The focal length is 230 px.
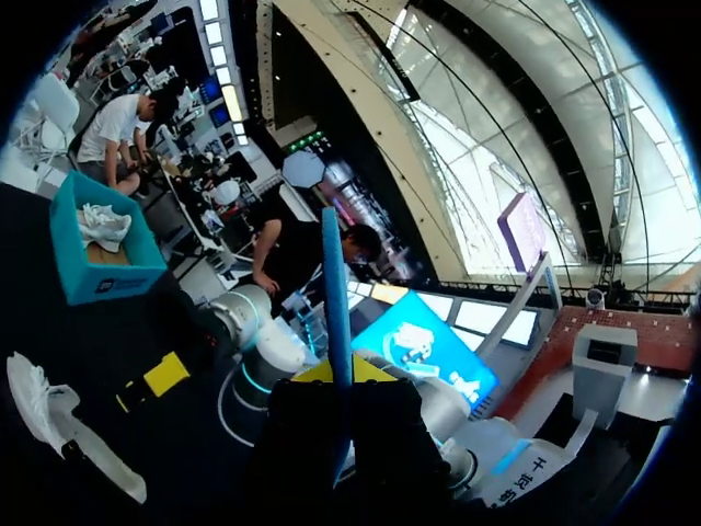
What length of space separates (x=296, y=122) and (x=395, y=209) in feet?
13.42

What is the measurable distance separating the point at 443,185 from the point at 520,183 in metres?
2.00

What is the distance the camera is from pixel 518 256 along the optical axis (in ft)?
5.70

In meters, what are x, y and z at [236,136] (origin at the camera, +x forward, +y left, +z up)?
(5.646, 3.439, 4.032)

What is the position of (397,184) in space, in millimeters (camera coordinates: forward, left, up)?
(5447, -1211, 2090)

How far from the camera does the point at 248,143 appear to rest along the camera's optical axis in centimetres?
581.5

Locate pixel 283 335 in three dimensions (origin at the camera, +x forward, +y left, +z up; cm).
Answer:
(42.4, 12.7, -13.1)

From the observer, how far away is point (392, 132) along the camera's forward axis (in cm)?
496.1

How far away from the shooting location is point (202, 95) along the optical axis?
3863 millimetres

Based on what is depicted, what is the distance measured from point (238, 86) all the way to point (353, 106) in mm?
3658

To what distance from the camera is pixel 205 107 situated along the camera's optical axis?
4.21 meters

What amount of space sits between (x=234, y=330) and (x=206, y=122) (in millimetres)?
6911

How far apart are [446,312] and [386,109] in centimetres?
489.5

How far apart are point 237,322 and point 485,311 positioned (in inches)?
141.57

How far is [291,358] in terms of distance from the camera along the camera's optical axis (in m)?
0.40

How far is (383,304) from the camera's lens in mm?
6433

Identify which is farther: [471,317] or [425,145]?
[425,145]

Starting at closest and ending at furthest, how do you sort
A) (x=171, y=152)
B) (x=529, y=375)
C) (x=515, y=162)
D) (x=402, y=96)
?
(x=529, y=375), (x=171, y=152), (x=515, y=162), (x=402, y=96)

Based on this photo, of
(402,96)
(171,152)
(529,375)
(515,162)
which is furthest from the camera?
(402,96)

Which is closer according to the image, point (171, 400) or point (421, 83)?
point (171, 400)

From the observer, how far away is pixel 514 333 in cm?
231.9

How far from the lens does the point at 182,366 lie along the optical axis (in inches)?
7.30

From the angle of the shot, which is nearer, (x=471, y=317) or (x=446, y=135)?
(x=471, y=317)
